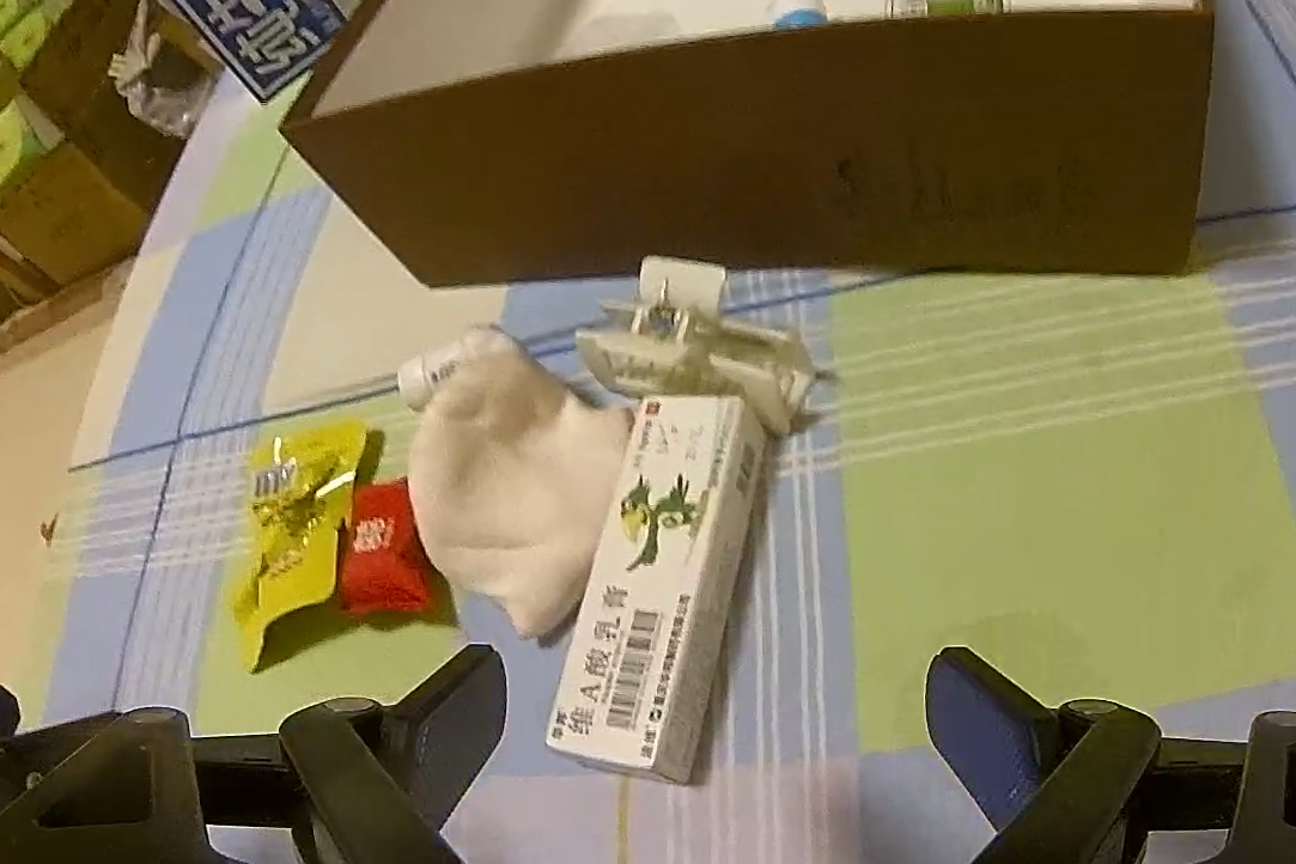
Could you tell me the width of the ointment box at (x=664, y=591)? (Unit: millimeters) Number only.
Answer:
46
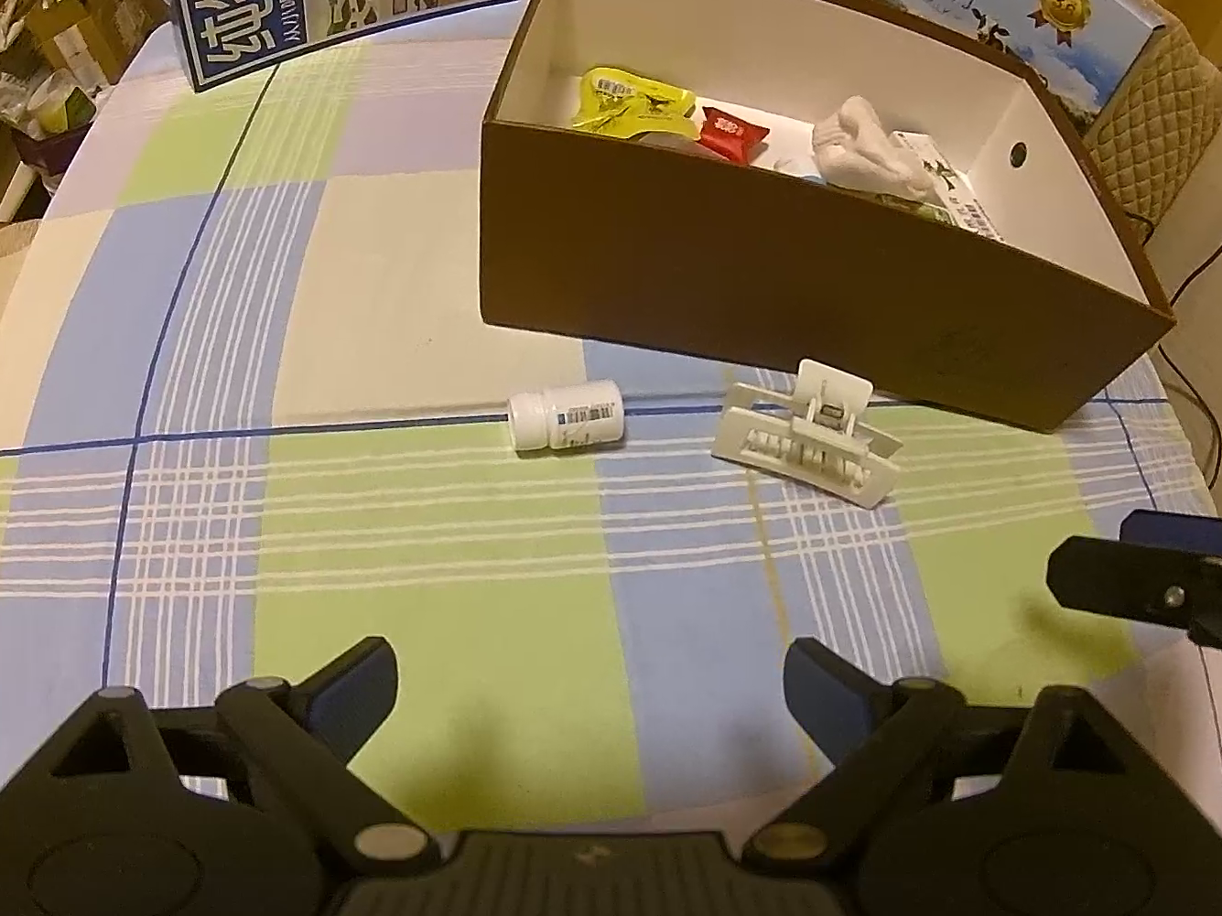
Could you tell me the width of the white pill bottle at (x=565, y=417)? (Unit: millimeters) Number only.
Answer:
26
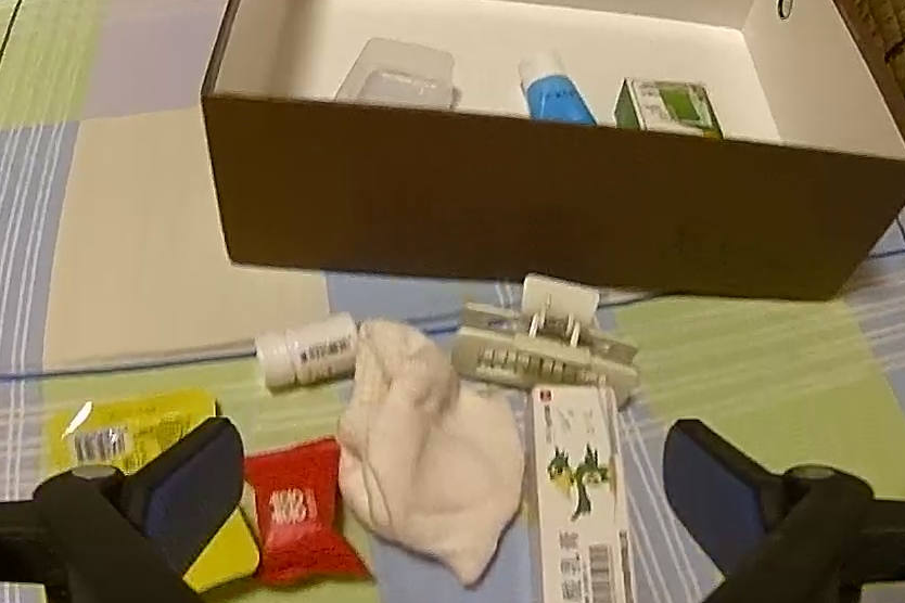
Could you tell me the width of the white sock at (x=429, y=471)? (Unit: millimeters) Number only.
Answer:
86
